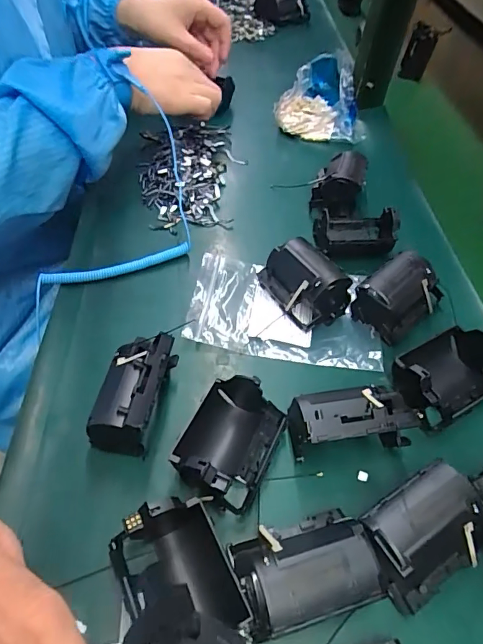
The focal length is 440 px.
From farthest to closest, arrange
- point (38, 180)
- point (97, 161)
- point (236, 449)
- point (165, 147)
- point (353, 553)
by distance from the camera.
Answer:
point (165, 147) > point (97, 161) > point (38, 180) > point (236, 449) > point (353, 553)

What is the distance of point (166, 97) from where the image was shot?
0.46 meters

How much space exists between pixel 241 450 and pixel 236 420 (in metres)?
0.02

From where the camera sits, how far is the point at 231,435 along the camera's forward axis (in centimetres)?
29.3

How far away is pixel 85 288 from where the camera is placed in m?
0.38

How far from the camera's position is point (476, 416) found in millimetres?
312

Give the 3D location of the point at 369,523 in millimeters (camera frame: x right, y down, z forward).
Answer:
(68, 106, 234)

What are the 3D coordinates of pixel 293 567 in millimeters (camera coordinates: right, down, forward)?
(25, 118, 213)

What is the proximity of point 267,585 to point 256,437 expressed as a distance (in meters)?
0.09

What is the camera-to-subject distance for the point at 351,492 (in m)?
0.28

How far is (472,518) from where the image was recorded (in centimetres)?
23.7

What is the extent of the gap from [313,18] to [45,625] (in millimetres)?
1016

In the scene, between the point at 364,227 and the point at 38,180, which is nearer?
the point at 38,180

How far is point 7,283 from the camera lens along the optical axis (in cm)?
50.3

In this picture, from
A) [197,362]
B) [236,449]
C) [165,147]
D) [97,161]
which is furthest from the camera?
[165,147]

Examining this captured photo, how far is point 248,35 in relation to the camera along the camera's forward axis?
80.5 centimetres

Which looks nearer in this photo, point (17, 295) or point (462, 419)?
point (462, 419)

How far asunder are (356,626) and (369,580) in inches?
1.55

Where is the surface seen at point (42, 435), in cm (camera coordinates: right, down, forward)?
(-12.9, 7.4, 28.7)

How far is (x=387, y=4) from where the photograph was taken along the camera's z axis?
1.618 ft

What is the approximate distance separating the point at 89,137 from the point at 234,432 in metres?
0.30

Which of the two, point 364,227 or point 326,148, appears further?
point 326,148

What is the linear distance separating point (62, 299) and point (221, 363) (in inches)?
5.87
